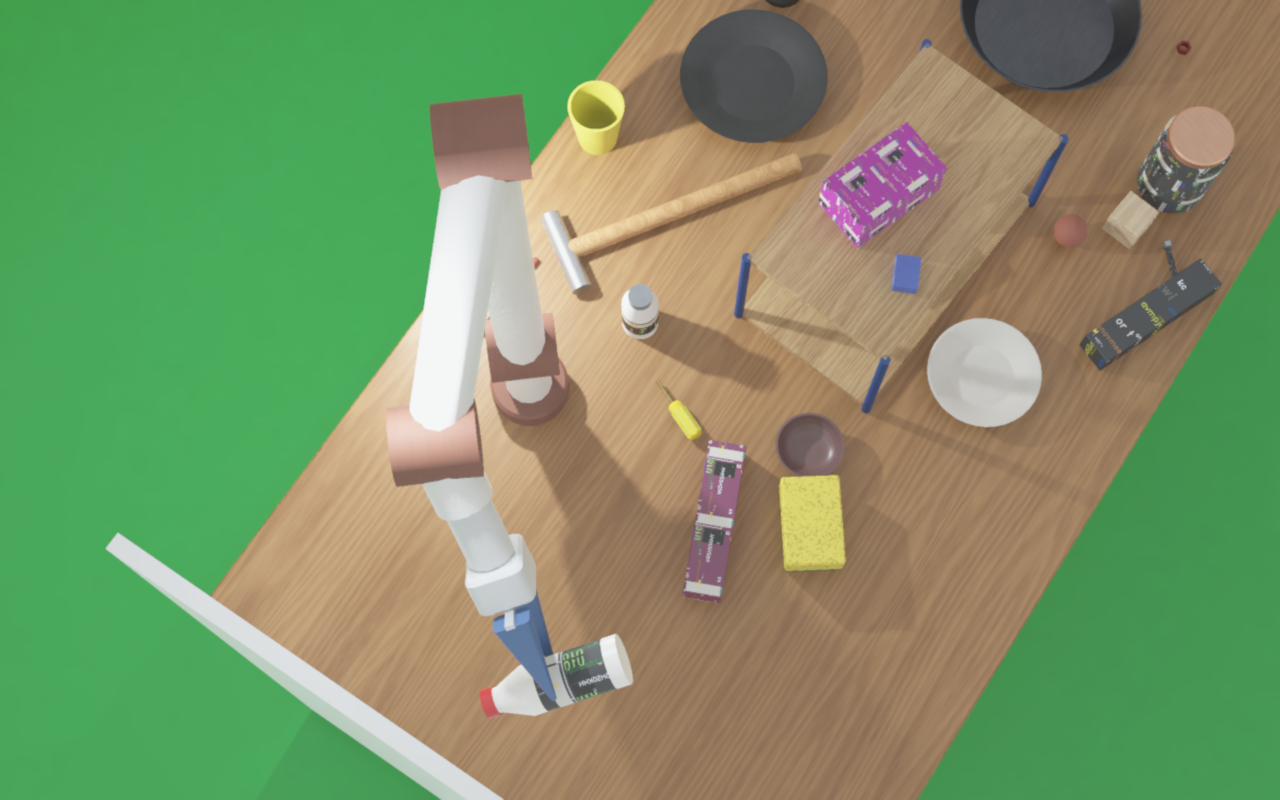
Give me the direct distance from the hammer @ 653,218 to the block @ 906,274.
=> Roughly 1.2 ft in a straight line.
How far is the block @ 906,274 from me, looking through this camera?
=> 7.0 ft, roughly.
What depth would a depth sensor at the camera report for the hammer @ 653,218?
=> I'd say 7.7 ft.
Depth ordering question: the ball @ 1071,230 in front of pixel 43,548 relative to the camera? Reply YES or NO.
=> YES.
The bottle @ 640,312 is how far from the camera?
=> 7.4 ft or so.
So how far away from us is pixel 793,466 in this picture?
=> Roughly 7.5 ft.
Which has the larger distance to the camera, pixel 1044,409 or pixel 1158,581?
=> It's pixel 1158,581.
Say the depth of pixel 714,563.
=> Pixel 714,563 sits about 7.3 ft away.
